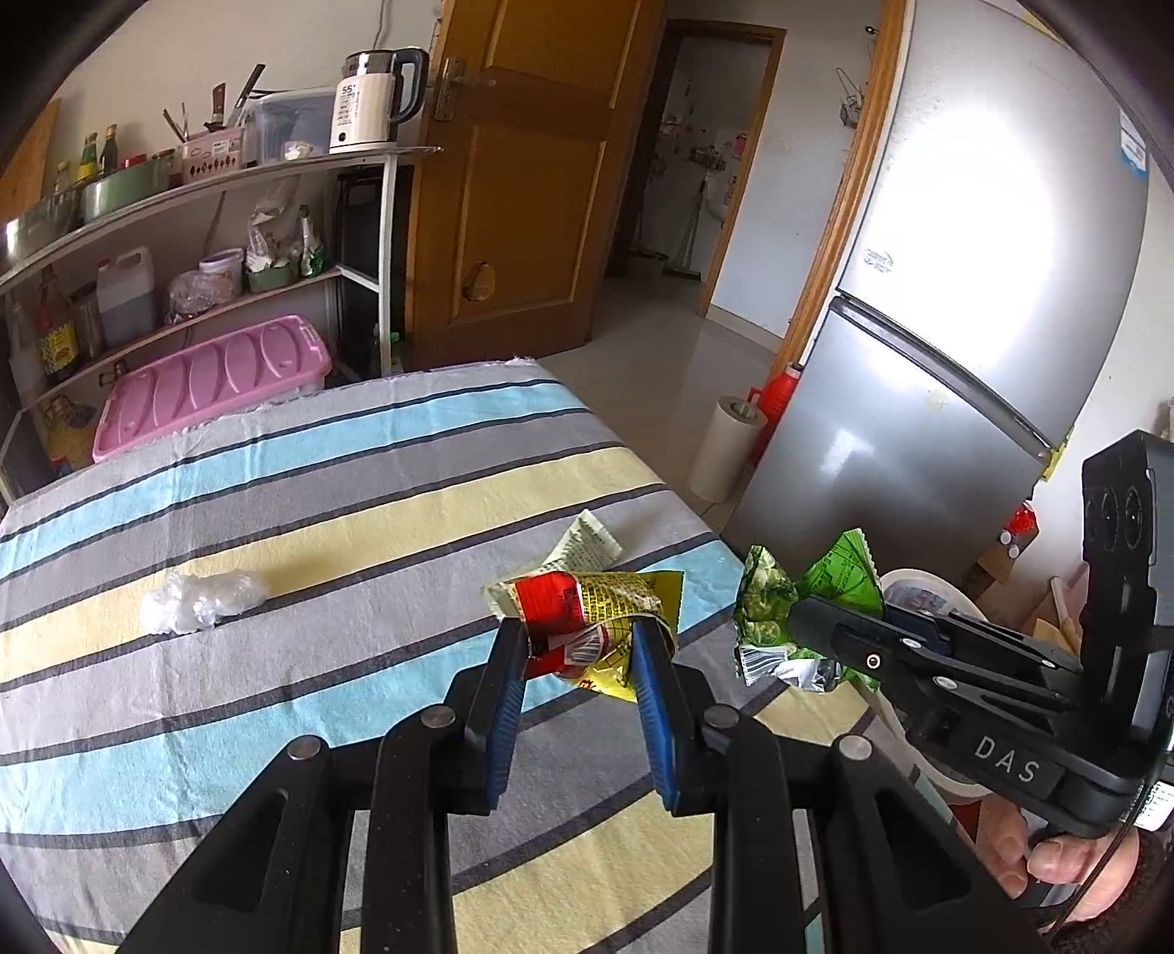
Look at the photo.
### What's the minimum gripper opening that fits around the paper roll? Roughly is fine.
about 116 millimetres

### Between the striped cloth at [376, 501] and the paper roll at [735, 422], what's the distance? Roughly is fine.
about 897 millimetres

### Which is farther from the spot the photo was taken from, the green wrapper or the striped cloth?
the striped cloth

